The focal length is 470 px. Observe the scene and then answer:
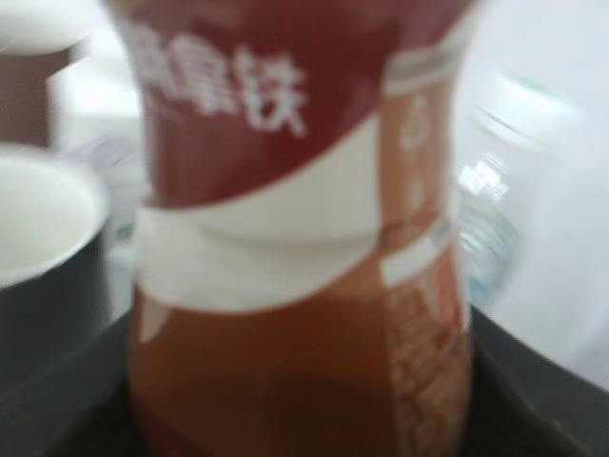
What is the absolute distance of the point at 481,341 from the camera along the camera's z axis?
8.6 centimetres

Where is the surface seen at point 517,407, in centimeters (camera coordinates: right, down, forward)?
(3.0, 2.8, 6.7)

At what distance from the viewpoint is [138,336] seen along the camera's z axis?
0.285ft

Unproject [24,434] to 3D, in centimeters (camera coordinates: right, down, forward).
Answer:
(-3.5, 2.8, 5.8)

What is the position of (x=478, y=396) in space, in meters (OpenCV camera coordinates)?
(0.029, 0.032, 0.081)

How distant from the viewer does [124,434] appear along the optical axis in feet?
0.248

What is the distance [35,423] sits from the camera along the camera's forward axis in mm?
61

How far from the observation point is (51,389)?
0.070 meters

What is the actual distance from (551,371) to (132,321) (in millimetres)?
76

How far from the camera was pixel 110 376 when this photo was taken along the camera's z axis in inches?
2.93

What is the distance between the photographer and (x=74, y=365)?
0.255ft

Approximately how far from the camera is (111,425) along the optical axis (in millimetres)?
70

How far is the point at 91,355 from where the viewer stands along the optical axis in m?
0.080
